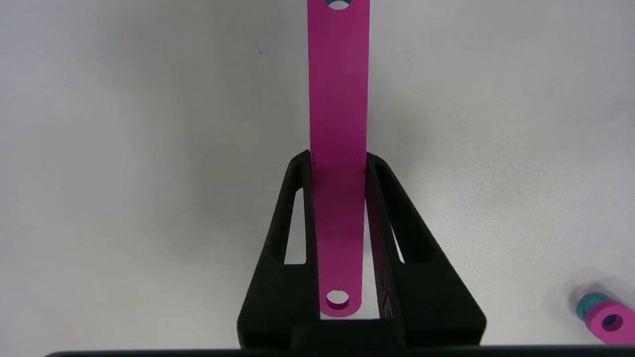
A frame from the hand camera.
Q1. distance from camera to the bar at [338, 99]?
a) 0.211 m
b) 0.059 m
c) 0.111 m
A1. c

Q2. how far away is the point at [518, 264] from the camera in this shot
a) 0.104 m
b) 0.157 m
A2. b

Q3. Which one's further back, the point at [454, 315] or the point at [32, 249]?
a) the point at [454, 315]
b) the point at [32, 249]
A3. b

